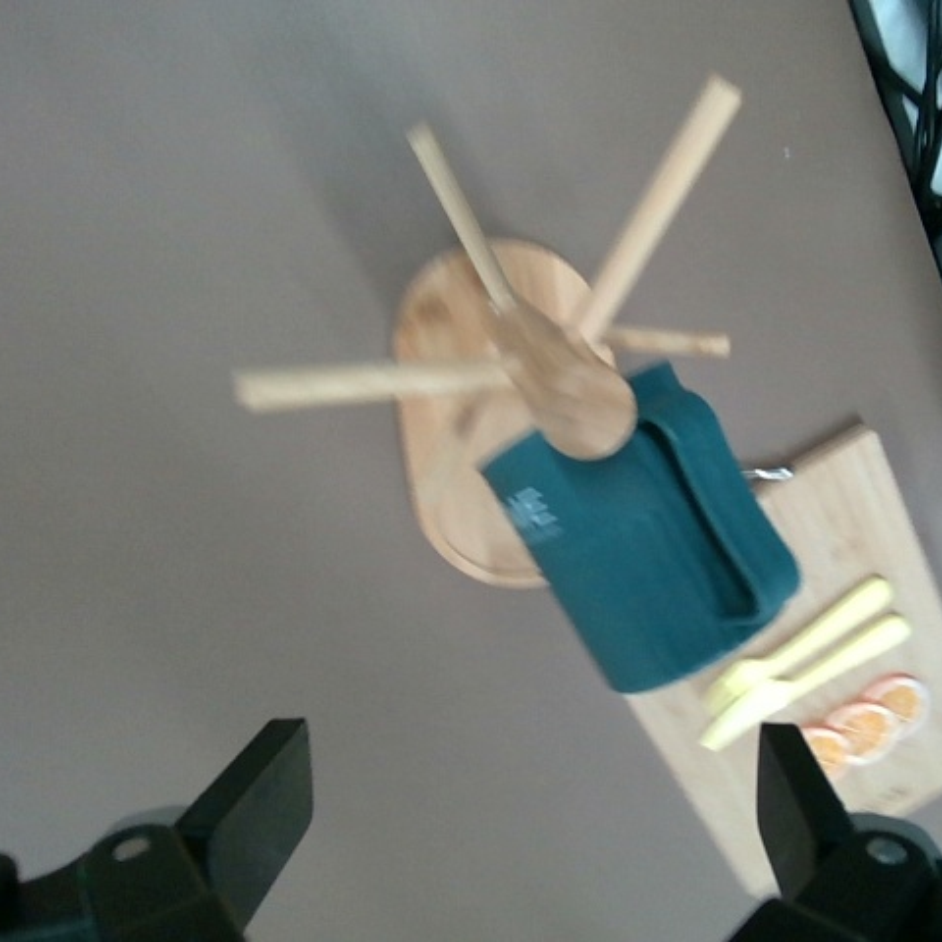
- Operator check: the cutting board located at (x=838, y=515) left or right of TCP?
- For alignment with the cutting board located at (x=838, y=515), the direction of travel is right.
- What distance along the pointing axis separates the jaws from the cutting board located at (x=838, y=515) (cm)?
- Along the tool axis, the cutting board located at (x=838, y=515) sits beyond the tool tip by 36.4cm.
